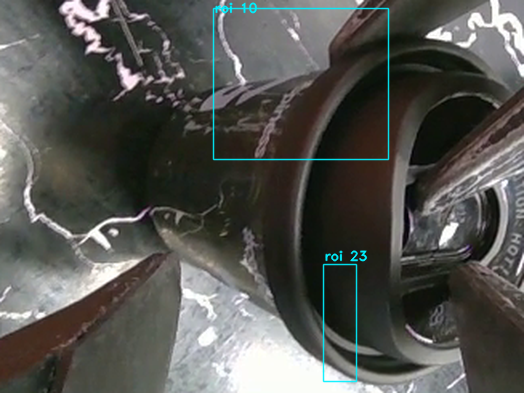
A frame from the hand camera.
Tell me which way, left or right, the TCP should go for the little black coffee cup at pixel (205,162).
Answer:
Left.
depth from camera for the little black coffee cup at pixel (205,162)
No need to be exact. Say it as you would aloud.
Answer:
Seventeen centimetres.
